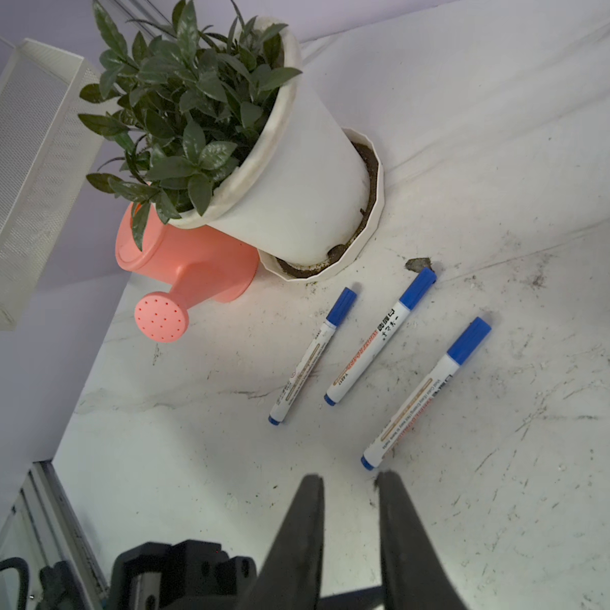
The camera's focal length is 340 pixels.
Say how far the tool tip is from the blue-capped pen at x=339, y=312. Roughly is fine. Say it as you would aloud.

Twenty-two centimetres.

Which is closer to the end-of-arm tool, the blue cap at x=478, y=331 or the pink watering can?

The blue cap.

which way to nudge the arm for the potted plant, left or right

Left.

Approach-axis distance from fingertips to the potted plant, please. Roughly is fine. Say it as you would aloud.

Seventeen centimetres.

